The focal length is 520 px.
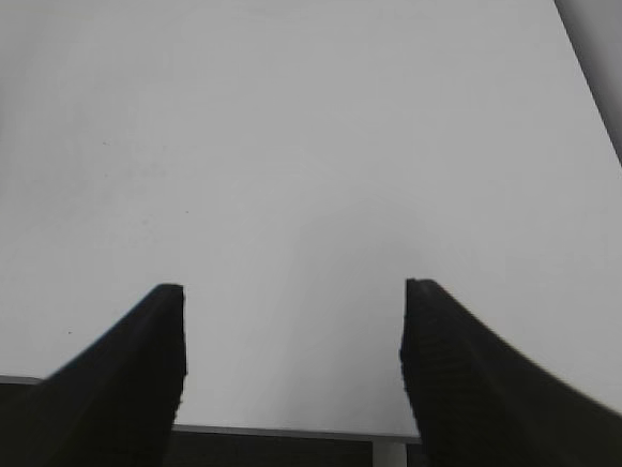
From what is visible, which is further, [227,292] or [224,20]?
[224,20]

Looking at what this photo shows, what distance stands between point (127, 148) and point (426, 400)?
0.410 meters

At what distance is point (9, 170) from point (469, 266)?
38.5 cm

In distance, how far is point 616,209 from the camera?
42.8cm

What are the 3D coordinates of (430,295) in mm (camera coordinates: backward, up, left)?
(-109, -13, -24)

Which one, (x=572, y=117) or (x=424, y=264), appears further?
(x=572, y=117)

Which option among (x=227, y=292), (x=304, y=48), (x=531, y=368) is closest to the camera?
(x=531, y=368)

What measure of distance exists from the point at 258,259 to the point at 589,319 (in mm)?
240

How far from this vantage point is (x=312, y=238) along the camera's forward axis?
16.18 inches

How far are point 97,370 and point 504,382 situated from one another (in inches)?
2.44

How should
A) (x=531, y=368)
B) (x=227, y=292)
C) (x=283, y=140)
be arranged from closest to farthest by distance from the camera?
(x=531, y=368) < (x=227, y=292) < (x=283, y=140)

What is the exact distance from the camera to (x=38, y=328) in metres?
0.369

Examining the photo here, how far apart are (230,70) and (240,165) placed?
122mm

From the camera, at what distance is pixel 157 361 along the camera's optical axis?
0.322 ft

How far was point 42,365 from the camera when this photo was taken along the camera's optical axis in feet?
1.166

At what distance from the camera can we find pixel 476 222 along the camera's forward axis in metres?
0.420

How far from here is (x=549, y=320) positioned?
0.377 m

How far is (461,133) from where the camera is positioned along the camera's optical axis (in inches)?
18.52

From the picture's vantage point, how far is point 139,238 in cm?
40.9

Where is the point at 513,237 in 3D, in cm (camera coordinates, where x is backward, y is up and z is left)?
(-41.3, -0.3, -15.7)

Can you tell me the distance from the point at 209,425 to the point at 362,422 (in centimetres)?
9.7

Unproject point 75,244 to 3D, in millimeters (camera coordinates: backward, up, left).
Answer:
(-405, -9, 182)
